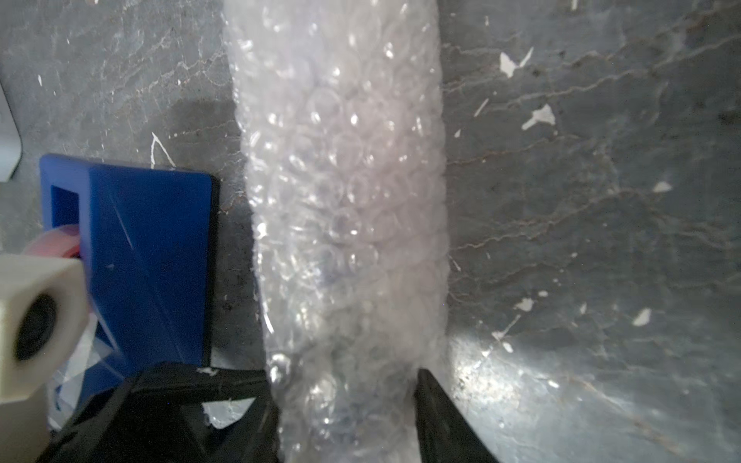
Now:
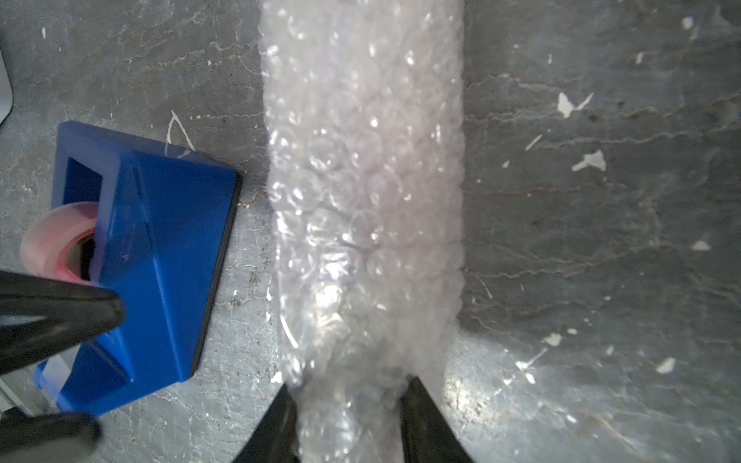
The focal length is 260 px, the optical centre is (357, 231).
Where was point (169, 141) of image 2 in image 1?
[153, 162]
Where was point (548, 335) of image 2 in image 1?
[519, 301]
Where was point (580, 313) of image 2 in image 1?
[549, 274]
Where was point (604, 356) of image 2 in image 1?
[578, 315]
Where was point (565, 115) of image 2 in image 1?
[509, 74]
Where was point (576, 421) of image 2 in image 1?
[558, 386]
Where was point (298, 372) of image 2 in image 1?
moved
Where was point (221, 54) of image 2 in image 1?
[188, 73]
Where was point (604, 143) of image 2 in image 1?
[550, 97]
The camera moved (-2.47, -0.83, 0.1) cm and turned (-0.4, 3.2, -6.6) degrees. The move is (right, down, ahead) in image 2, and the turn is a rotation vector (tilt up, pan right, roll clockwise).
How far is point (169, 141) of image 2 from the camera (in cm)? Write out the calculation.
Same point in image 1: (153, 162)
Lens distortion: small
Corrected for the turn = (153, 162) rotated by (0.4, -3.2, 6.6) degrees = (138, 132)
Shift in x = 138 - 169 = -31 px
Pixels from centre = 138 - 357 = -219 px
Depth = (focal length * move right - pixels from centre * move ahead) / shift = (260 * (-2.47) - (-219) * 0.1) / (-31) = (-642.2 - (-21.9)) / (-31) = -620.3 / (-31) = 20.0 cm
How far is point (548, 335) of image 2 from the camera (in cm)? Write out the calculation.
Same point in image 1: (519, 301)
Lens distortion: small
Corrected for the turn = (519, 301) rotated by (0.4, -3.2, 6.6) degrees = (491, 314)
Shift in x = 491 - 548 = -57 px
Pixels from centre = 491 - 357 = 134 px
Depth = (focal length * move right - pixels from centre * move ahead) / shift = (260 * (-2.47) - 134 * 0.1) / (-57) = (-642.2 - 13.4) / (-57) = -655.6 / (-57) = 11.5 cm
